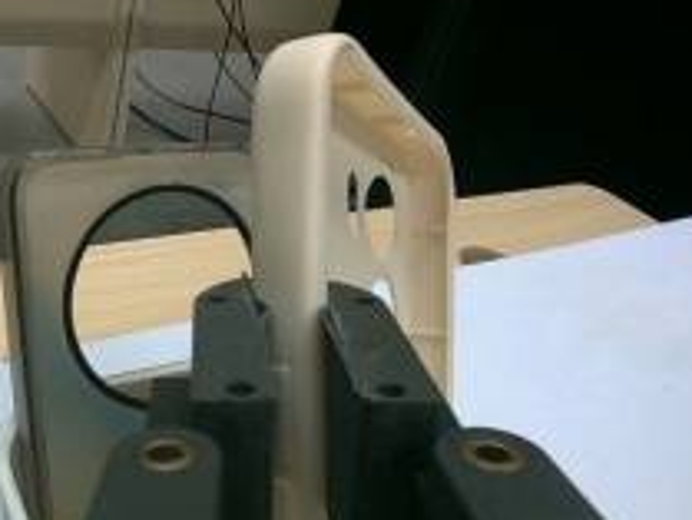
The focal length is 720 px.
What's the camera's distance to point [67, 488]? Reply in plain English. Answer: Point [67, 488] lies at roughly 144 millimetres from the camera.
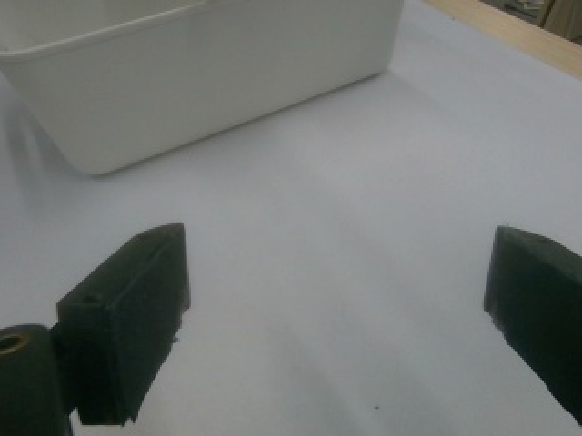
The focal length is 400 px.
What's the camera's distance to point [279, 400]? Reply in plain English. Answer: Point [279, 400] lies at roughly 177 millimetres from the camera.
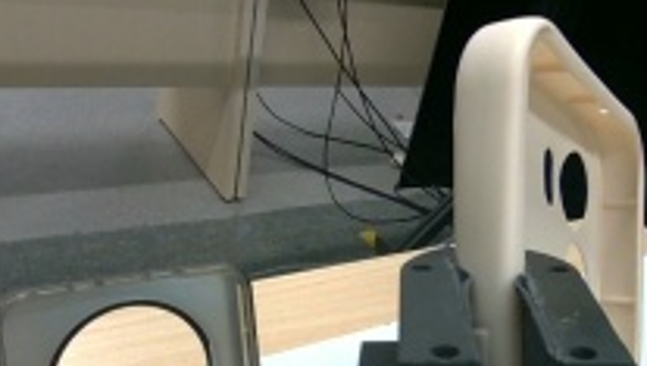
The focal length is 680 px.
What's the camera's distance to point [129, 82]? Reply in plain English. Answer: Point [129, 82] lies at roughly 1635 millimetres from the camera.
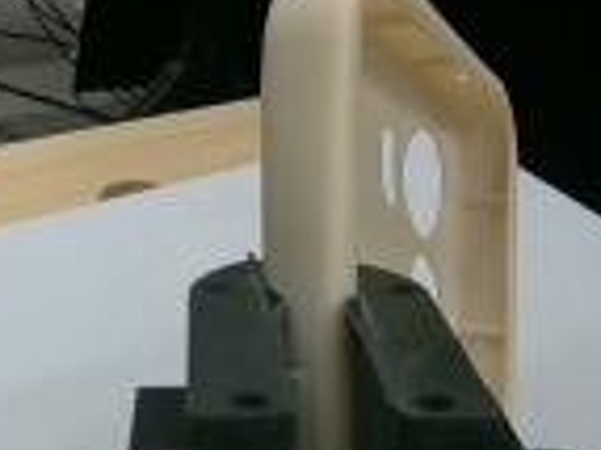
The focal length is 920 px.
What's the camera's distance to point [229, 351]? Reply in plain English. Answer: Point [229, 351] lies at roughly 89 millimetres from the camera.
